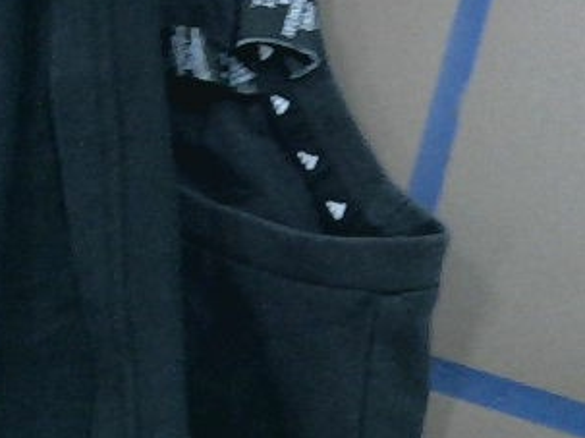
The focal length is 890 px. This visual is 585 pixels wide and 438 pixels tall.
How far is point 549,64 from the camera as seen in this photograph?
27.9 centimetres

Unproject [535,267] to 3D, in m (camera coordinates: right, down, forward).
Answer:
(0.071, 0.014, 0.262)

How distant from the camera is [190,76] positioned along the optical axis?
0.27 m

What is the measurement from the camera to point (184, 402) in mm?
242

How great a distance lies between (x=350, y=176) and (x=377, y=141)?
0.02 metres

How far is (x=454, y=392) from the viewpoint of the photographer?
0.25 metres

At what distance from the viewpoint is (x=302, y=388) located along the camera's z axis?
243 mm

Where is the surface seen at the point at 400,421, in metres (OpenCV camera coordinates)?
(0.029, 0.055, 0.242)

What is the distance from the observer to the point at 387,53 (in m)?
0.28

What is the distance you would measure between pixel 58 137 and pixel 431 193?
0.362ft

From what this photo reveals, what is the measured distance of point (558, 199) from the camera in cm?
26.8

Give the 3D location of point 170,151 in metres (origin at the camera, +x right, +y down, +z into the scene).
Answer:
(-0.035, -0.019, 0.256)

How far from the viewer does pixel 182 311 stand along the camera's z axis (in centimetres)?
25.1

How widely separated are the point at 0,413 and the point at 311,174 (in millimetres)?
110

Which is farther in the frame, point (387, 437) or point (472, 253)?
point (472, 253)

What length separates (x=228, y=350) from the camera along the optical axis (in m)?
0.25

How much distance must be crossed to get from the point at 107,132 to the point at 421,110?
96 millimetres

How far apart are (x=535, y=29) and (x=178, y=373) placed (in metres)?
0.15

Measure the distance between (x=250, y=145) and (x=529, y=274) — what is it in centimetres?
9.1
